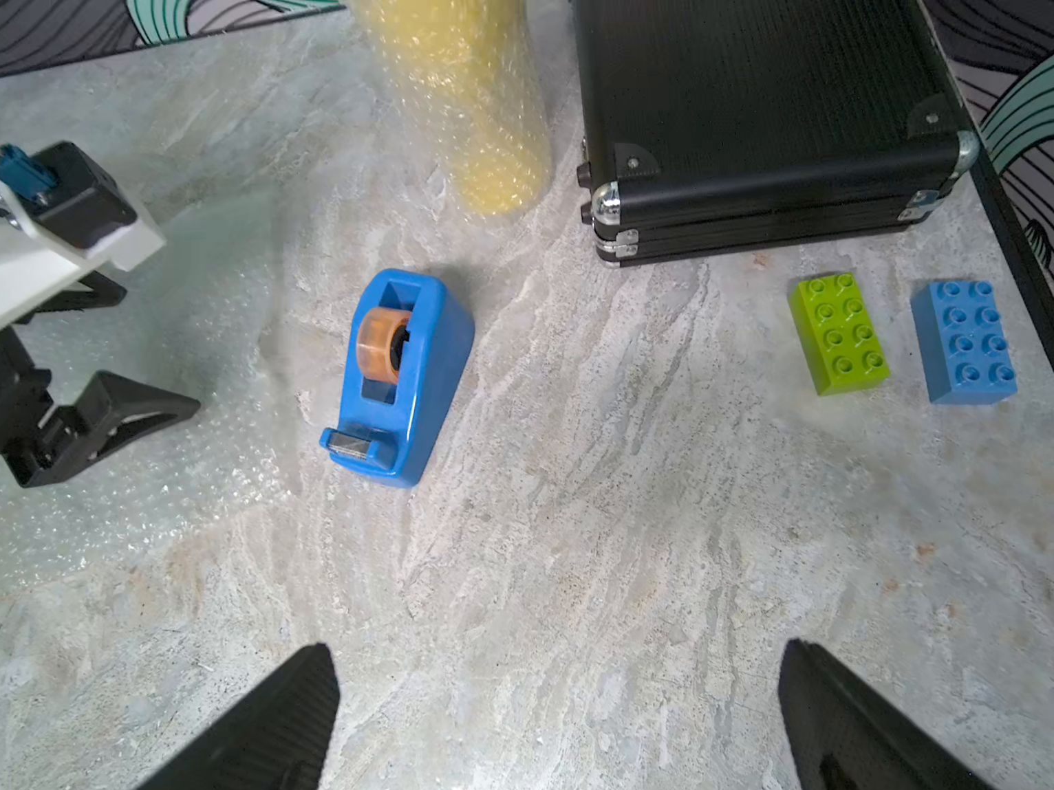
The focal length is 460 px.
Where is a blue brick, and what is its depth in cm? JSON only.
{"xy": [964, 342], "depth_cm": 26.0}
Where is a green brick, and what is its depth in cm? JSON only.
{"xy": [841, 333], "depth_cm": 26.8}
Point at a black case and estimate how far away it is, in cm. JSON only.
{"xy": [764, 120], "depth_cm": 26.8}
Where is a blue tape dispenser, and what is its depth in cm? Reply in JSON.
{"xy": [397, 372], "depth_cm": 27.4}
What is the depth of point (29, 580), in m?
0.30
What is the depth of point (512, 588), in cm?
26.8
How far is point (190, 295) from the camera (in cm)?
35.6
